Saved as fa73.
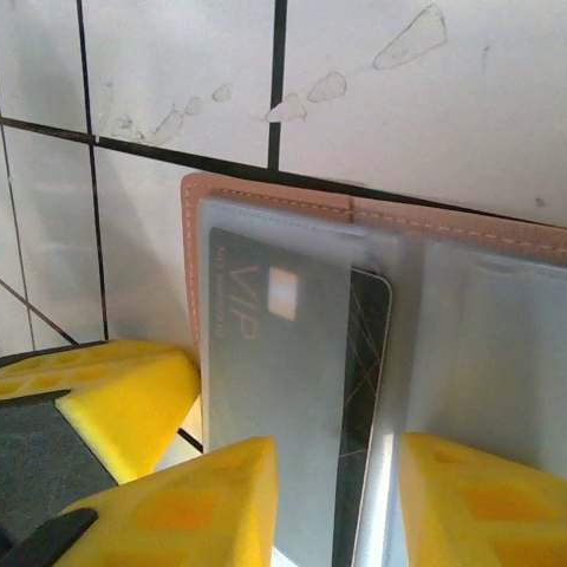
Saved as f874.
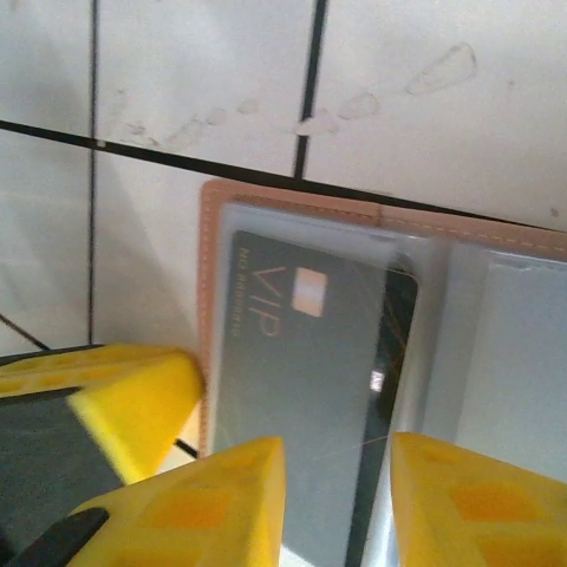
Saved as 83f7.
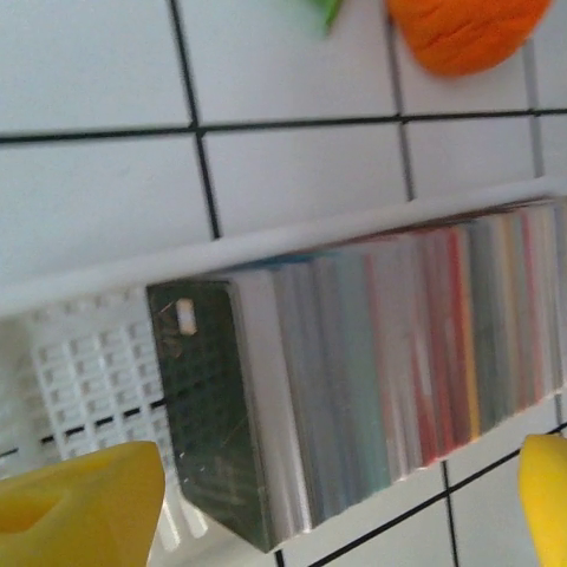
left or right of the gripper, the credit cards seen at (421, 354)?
right

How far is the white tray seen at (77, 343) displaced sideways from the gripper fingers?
left 3.5 inches

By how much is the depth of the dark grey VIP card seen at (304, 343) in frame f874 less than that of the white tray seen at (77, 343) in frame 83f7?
1.7 inches

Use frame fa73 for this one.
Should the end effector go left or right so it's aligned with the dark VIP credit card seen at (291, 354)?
left

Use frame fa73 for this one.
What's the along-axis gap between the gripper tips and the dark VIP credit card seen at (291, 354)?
0.9 inches

